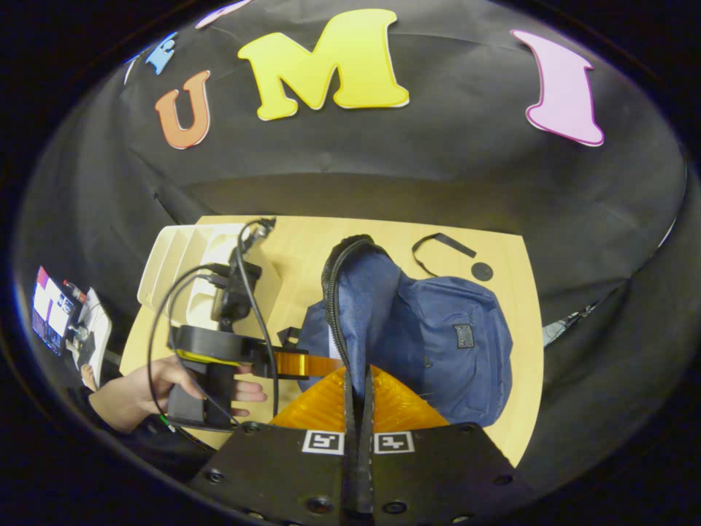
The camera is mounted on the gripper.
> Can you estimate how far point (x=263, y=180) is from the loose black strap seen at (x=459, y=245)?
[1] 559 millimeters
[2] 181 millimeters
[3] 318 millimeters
[1] 559 millimeters
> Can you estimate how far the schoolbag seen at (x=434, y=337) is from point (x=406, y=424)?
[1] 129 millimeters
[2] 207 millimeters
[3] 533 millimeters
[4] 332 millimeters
[4] 332 millimeters
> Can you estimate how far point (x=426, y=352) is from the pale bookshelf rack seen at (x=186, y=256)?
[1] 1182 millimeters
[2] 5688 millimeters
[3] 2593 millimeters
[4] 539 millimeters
[4] 539 millimeters
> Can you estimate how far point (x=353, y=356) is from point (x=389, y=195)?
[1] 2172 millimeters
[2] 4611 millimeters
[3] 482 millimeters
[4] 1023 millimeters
[3] 482 millimeters
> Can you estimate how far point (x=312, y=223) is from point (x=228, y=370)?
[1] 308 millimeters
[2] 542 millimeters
[2] 542 millimeters
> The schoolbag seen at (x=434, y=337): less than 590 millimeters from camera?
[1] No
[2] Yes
[2] Yes
